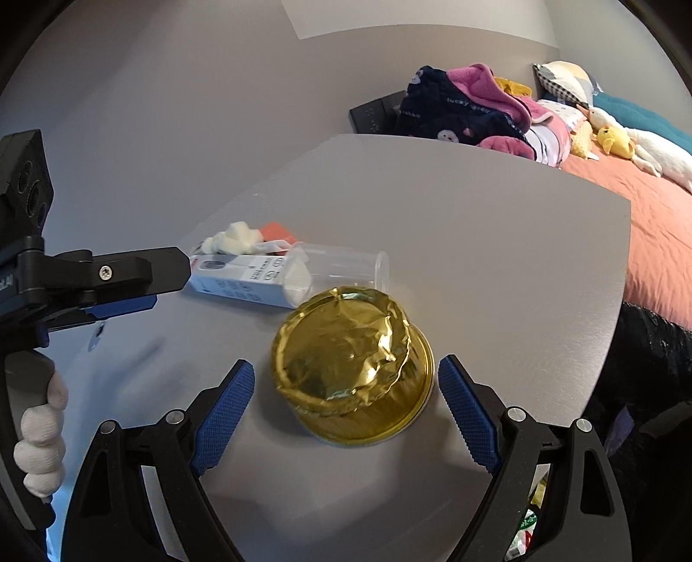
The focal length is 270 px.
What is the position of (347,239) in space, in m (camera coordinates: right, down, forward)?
(0.000, -0.043, 0.213)

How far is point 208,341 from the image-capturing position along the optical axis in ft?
0.620

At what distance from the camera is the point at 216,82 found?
27.3 cm

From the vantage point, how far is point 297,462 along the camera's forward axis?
112 mm

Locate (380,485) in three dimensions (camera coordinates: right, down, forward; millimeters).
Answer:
(15, 87, 95)

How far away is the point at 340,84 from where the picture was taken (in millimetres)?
390

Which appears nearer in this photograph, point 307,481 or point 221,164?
point 307,481

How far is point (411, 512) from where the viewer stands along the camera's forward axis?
0.269 ft

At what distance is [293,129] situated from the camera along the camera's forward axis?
0.394 meters

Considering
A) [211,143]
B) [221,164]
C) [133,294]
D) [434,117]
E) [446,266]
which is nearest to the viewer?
[133,294]

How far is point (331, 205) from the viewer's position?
26.1 cm

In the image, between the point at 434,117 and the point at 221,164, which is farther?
the point at 434,117

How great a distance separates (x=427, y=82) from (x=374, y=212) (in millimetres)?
373

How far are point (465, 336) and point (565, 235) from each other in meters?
0.117

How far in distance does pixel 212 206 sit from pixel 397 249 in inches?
13.36

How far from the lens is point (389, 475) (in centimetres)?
9.7

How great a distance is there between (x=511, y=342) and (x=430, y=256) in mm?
80

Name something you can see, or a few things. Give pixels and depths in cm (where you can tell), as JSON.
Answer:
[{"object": "black trash bag", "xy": [649, 359]}, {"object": "grey table", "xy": [498, 242], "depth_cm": 16.0}, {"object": "gold foil cup", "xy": [353, 368], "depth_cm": 10.1}]
